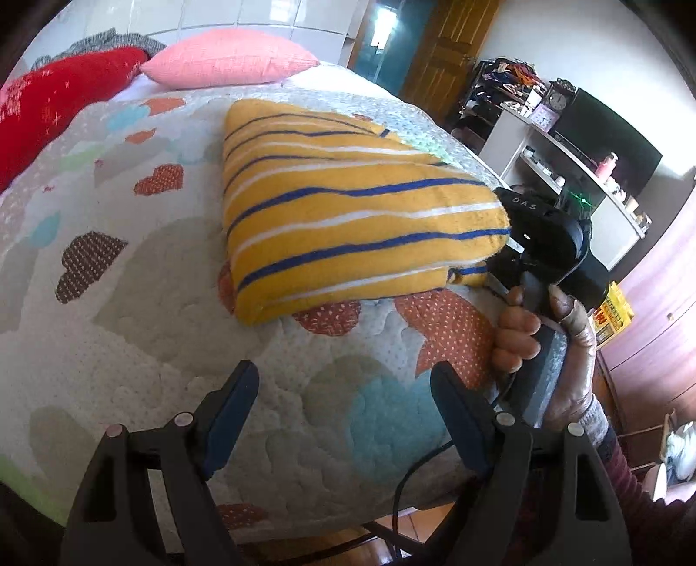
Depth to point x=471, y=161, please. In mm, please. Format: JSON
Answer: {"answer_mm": 438}
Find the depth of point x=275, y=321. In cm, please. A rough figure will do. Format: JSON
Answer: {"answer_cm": 15}
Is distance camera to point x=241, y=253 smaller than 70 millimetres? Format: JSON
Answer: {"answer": false}
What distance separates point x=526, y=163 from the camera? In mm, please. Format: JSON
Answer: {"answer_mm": 1275}
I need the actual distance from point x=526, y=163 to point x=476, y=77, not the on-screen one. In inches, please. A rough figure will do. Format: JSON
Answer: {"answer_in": 43}
